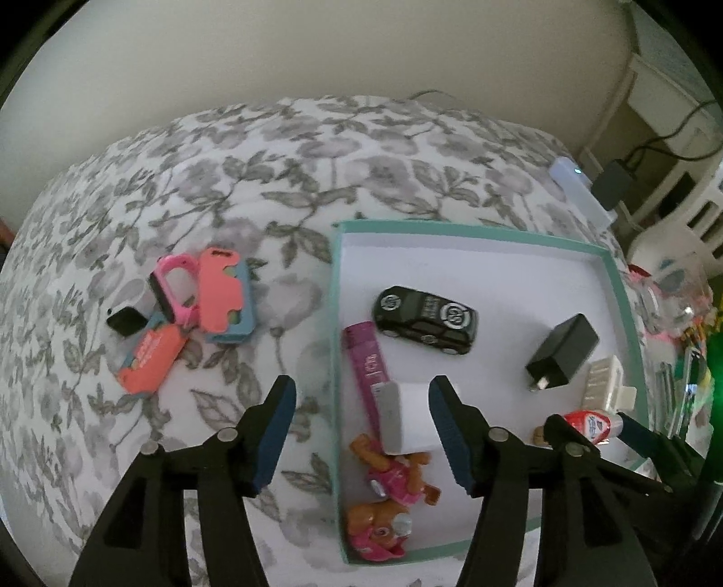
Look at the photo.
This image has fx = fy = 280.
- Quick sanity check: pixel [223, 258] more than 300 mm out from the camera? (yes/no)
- No.
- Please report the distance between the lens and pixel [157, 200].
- 243 mm.
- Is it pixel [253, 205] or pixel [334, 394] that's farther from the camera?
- Pixel [253, 205].
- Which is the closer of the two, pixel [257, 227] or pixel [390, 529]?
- Pixel [390, 529].
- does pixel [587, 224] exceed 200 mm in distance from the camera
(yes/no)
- Yes.
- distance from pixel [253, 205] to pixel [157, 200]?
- 141 mm.
